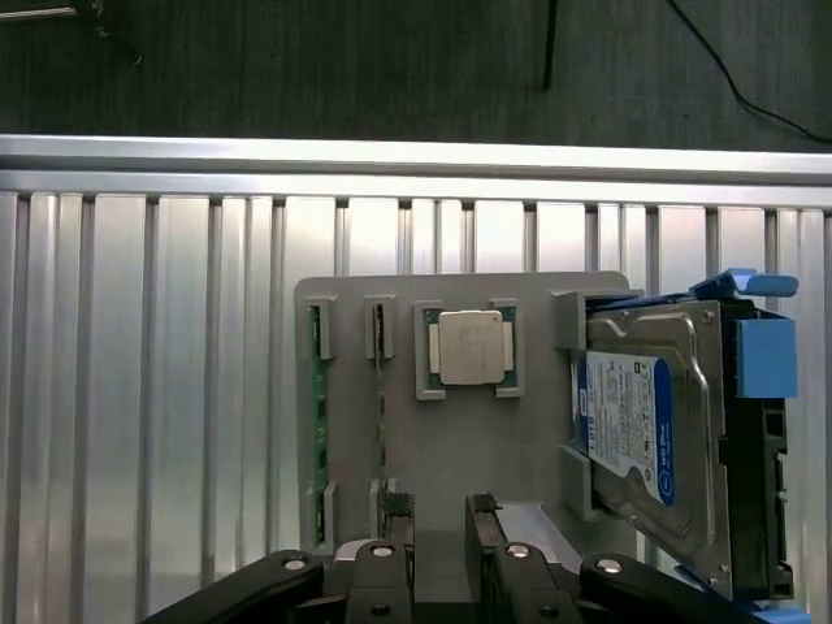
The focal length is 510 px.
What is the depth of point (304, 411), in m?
0.31
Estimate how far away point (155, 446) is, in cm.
31.3
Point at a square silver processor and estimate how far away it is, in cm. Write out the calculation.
Location: (472, 341)
Edge pixels: (471, 311), (471, 384)
Size in pixels = 384 - 311 = 73 px
Real size ~ 4.3 cm
Depth = focal length * real size / size in pixels = 510 * 4.3 / 73 = 30.0 cm
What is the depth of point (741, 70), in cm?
123.0
